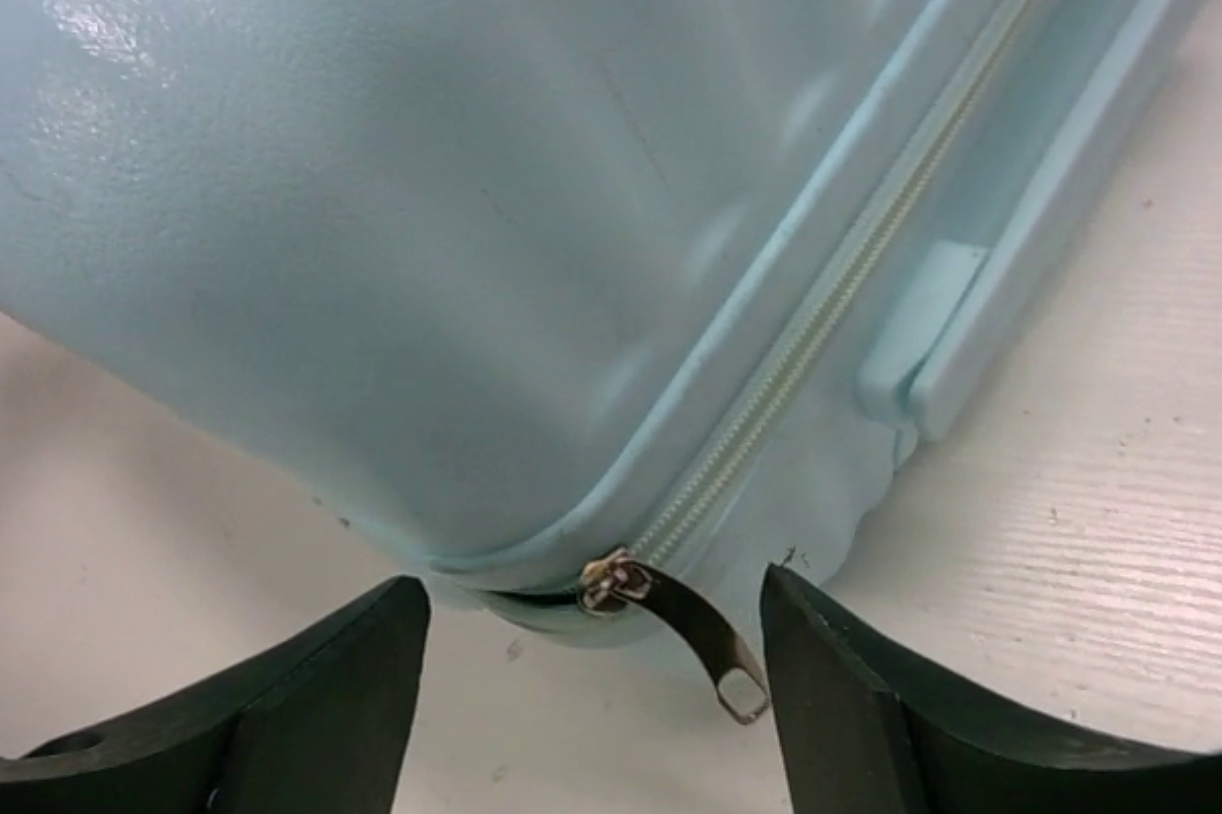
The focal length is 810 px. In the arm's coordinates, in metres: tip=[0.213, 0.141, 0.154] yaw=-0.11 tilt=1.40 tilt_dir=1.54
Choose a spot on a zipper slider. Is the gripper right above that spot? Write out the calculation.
Zipper slider: pixel (614, 581)
Where the gripper would land: (608, 600)
Error right in the picture ≈ 0.002 m
Error up in the picture ≈ 0.003 m
Picture right, in the arm's axes = (cos(yaw), sin(yaw)) = (cos(-0.11), sin(-0.11)) = (0.994, -0.110)
Picture up, in the arm's axes = (-sin(yaw), cos(yaw)) = (0.110, 0.994)
Move = error right × picture right + error up × picture up = 0.002 × (0.994, -0.110) + 0.003 × (0.110, 0.994) = (0.002, 0.003) m
New position = tip + move = (0.213, 0.141) + (0.002, 0.003) = (0.215, 0.144) m
Distance to move = √(0.002² + 0.003²) = 0.004 m
Lined up (within 0.02 m)? 0.004 < 0.02, so yes
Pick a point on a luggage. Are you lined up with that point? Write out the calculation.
Luggage: pixel (601, 291)
Where the gripper would land: (608, 600)
Error right in the picture ≈ 0.014 m
Error up in the picture ≈ 0.047 m
Picture right, in the arm's axes = (cos(yaw), sin(yaw)) = (cos(-0.11), sin(-0.11)) = (0.994, -0.110)
Picture up, in the arm's axes = (-sin(yaw), cos(yaw)) = (0.110, 0.994)
Move = error right × picture right + error up × picture up = 0.014 × (0.994, -0.110) + 0.047 × (0.110, 0.994) = (0.019, 0.045) m
New position = tip + move = (0.213, 0.141) + (0.019, 0.045) = (0.232, 0.186) m
Distance to move = √(0.019² + 0.045²) = 0.049 m
Lined up (within 0.02 m)? 0.049 ≥ 0.02, so no
